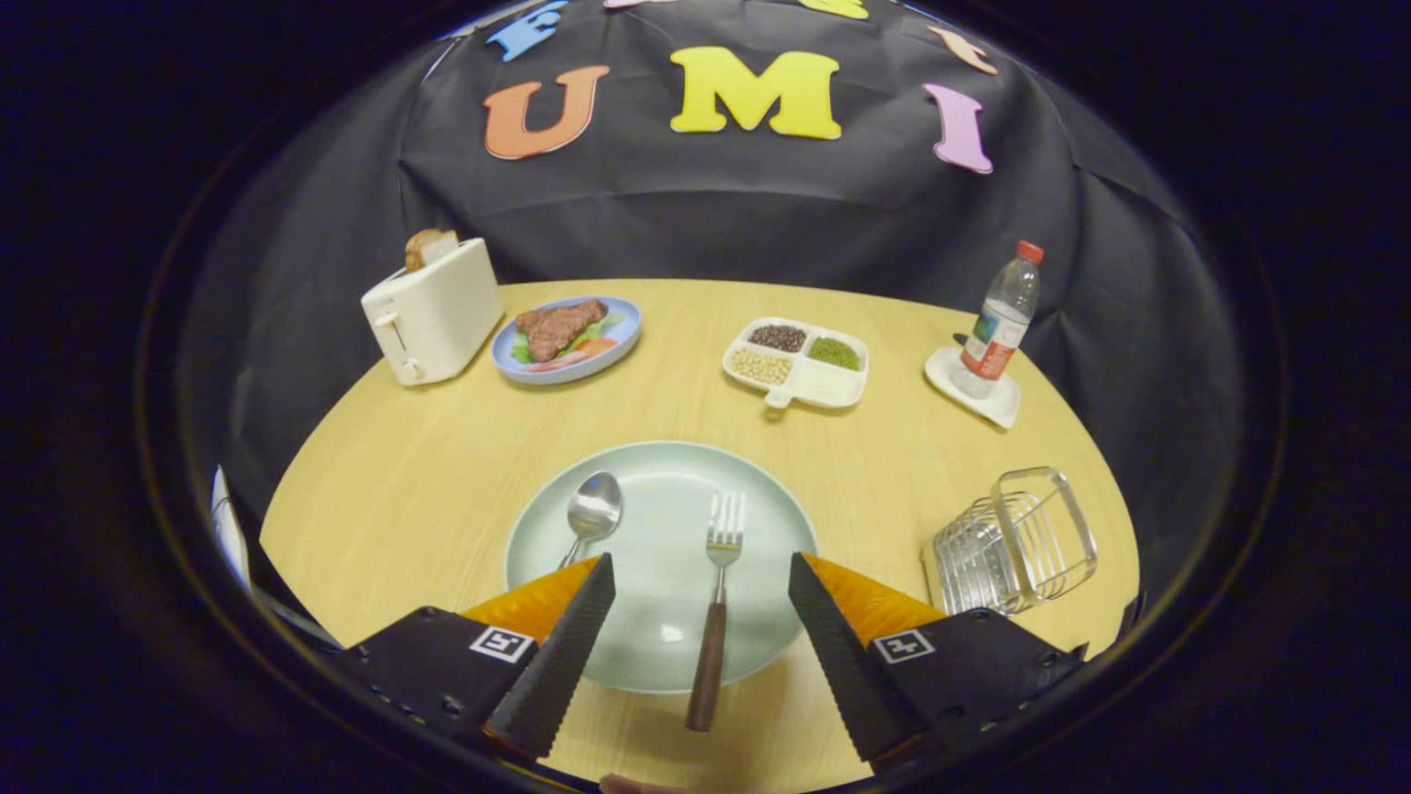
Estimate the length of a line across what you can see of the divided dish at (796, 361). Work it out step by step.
Physical size ≈ 16.0 cm
Edge pixels: (727, 351), (865, 384)
Size in pixels = √((865 - 727)² + (384 - 351)²) = 142 px
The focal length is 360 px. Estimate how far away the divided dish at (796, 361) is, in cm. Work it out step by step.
Depth = focal length × physical size / size in pixels = 360 × 16.0 / 142 = 40.6 cm
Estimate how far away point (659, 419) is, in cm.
32.7
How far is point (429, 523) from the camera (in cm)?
20.9
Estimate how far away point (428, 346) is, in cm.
31.3
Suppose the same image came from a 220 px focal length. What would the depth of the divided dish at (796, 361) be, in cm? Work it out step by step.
Depth = focal length × physical size / size in pixels = 220 × 16.0 / 142 = 24.8 cm
